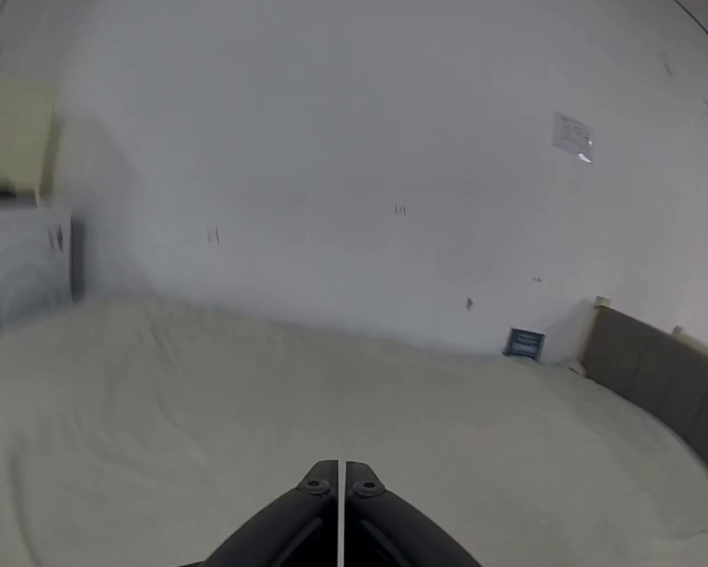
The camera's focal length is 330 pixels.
> Tell which is farther away: the point at <562, 245> or the point at <630, 402>.
a) the point at <630, 402> b) the point at <562, 245>
b
> I'm checking: the point at <139, 251> further than 30 inches from the camera?
a) Yes b) No
a
> Who's closer to the camera, the point at <553, 450> or the point at <194, 84>?
a) the point at <553, 450> b) the point at <194, 84>
a
> camera to the point at <357, 303> distance pls
a) 46 inches b) 73 inches c) 179 inches d) 114 inches
a
> How far does the camera sit from the point at <376, 187>?
a) 44 inches b) 91 inches c) 21 inches
a
> what is distance between the point at <194, 84> and the point at <553, 450>
a) 63 inches b) 426 inches c) 225 inches d) 119 inches
a
